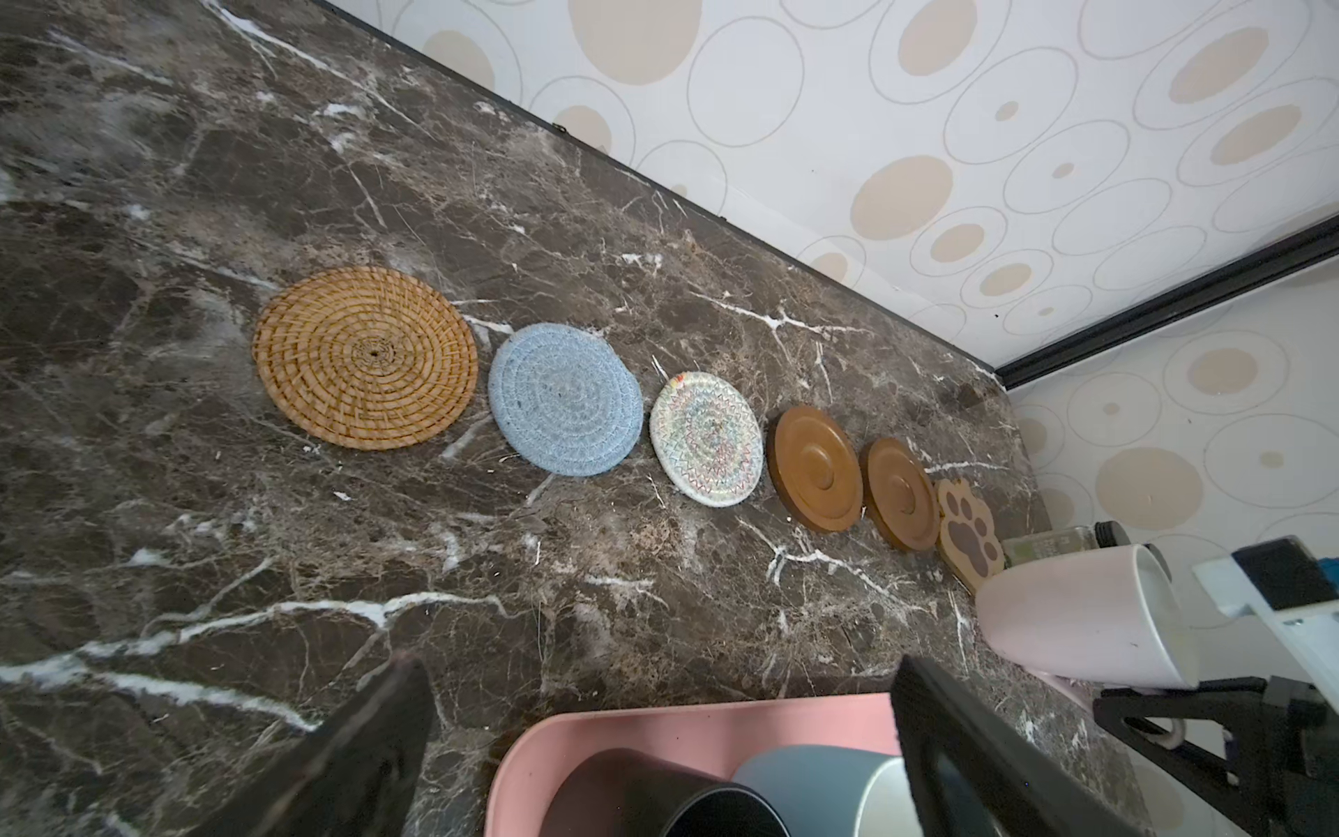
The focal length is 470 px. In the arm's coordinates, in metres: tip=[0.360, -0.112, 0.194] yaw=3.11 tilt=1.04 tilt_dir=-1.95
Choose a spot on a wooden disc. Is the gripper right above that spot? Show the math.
Wooden disc: pixel (816, 467)
Where the gripper would land: (468, 687)
Offset right in the picture ≈ 0.267 m
Offset up in the picture ≈ 0.160 m
Picture right, in the arm's axes = (cos(yaw), sin(yaw)) = (cos(3.11), sin(3.11)) = (-1.000, 0.032)
Picture up, in the arm's axes = (-sin(yaw), cos(yaw)) = (-0.032, -1.000)
Move = offset right × picture right + offset up × picture up = 0.267 × (-1.000, 0.032) + 0.160 × (-0.032, -1.000) = (-0.272, -0.151) m
Goal = tip + move = (0.360, -0.112) + (-0.272, -0.151) = (0.088, -0.263) m
Distance to move = √((-0.272)² + (-0.151)²) = 0.311 m
Lined up (within 0.02 m)? 0.311 ≥ 0.02, so no
